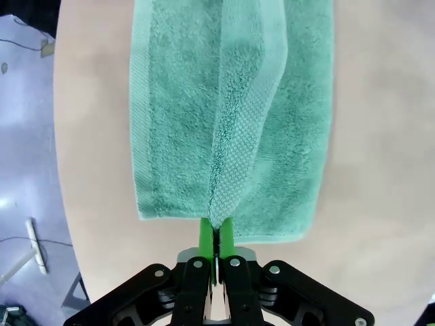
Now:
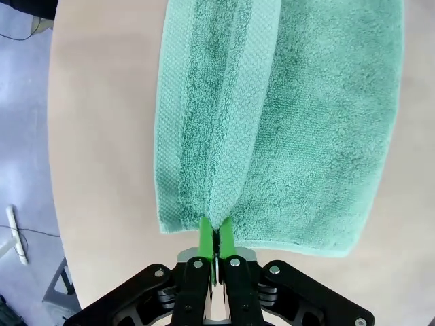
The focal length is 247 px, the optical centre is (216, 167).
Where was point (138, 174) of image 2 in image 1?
[120, 178]
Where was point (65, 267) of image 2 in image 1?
[81, 275]
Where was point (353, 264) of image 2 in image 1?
[307, 249]
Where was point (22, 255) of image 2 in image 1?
[41, 265]
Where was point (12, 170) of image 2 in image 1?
[29, 185]
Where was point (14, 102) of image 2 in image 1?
[28, 121]
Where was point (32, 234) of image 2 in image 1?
[51, 245]
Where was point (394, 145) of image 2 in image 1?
[328, 141]
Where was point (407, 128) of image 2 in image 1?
[340, 125]
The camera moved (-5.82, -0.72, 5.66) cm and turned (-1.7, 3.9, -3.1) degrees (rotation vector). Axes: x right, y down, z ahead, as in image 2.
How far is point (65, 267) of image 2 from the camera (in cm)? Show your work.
In image 1: (81, 275)
Lens distortion: too large to triangulate
Estimated depth ≈ 128.3 cm
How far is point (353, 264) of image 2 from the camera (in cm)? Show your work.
In image 1: (307, 249)
Lens distortion: too large to triangulate
Estimated depth ≈ 21.1 cm
